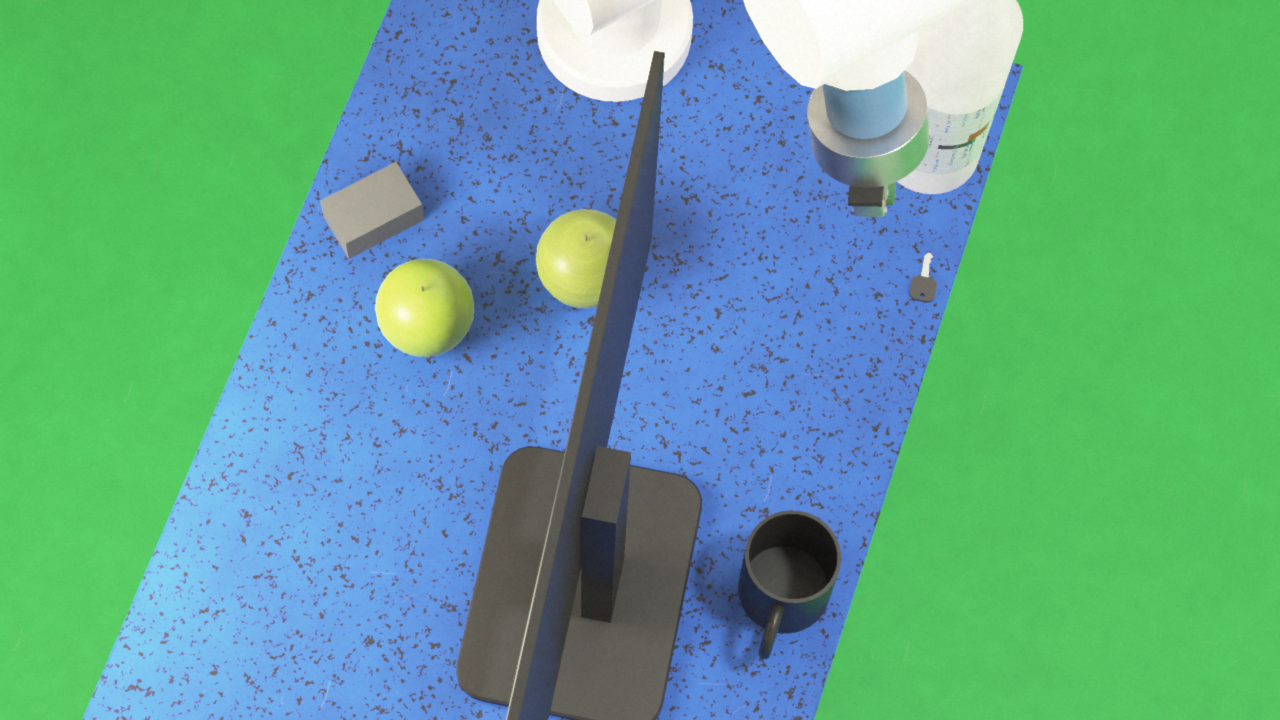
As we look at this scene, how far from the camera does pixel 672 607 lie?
2065mm

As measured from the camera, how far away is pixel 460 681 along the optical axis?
2.04m

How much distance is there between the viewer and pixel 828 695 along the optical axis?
8.868 feet

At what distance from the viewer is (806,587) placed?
2080 mm

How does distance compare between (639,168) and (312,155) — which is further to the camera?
(312,155)

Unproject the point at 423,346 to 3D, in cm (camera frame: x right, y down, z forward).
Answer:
(-18.0, -1.1, 210.0)

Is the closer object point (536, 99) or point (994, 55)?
point (994, 55)

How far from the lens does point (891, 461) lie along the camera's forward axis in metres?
2.13

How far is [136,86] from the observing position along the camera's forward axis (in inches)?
115.89

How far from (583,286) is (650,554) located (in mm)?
230

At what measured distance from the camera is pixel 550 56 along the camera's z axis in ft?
7.29

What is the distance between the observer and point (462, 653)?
204.7cm

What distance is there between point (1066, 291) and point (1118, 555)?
1.033 feet

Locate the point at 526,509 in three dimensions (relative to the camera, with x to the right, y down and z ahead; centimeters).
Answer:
(-9.4, 12.4, 209.2)

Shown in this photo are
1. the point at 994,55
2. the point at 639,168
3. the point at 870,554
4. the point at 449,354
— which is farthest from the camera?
the point at 870,554

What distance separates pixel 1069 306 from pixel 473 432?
98.3 cm

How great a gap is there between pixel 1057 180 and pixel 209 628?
1.28m
